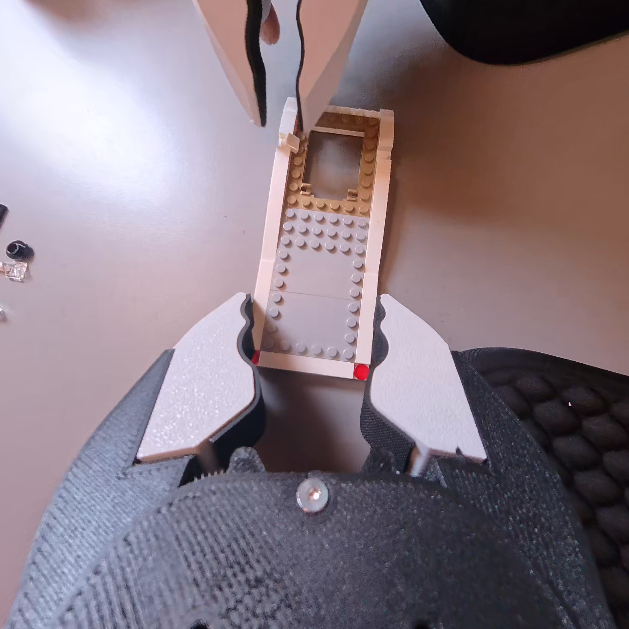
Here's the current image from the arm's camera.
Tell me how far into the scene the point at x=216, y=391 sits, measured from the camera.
3.0 in
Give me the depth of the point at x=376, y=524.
1.8 in
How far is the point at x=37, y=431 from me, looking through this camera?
5.2 in
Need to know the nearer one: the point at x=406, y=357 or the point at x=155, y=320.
The point at x=406, y=357
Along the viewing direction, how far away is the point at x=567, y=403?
4.7 in
